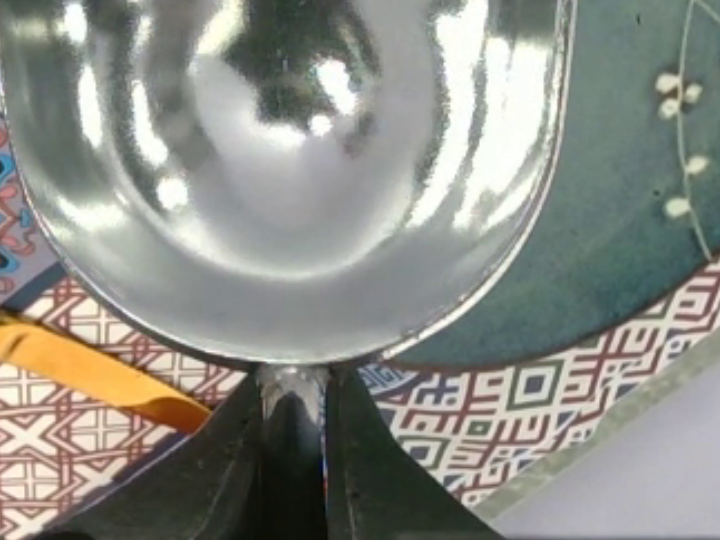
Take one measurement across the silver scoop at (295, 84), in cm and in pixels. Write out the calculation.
Actual size ≈ 7.3 cm
Edge pixels: (1, 84), (565, 84)
Apparent size = 565 - 1 = 564 px
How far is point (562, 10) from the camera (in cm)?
10.8
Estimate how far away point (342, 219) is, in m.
0.112
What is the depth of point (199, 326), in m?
0.116
